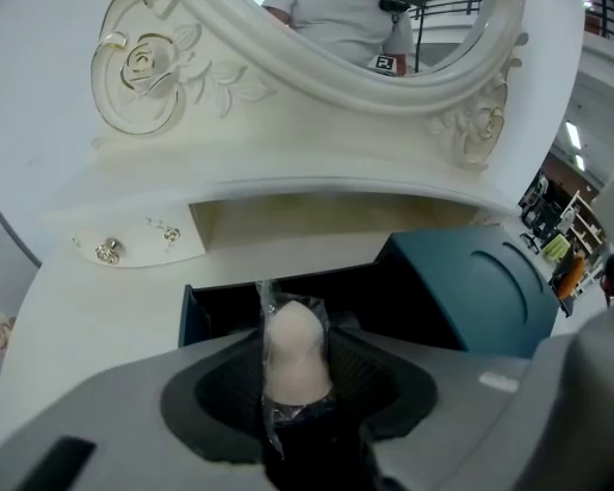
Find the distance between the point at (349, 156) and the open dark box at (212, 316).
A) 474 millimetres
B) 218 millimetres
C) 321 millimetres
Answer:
B) 218 millimetres
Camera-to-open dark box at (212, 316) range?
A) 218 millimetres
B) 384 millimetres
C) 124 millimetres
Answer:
C) 124 millimetres
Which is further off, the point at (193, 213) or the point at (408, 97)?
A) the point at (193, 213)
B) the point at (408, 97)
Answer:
B) the point at (408, 97)
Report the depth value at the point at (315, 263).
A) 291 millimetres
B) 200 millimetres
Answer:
B) 200 millimetres
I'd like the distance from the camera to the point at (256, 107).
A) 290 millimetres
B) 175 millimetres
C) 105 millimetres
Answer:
B) 175 millimetres
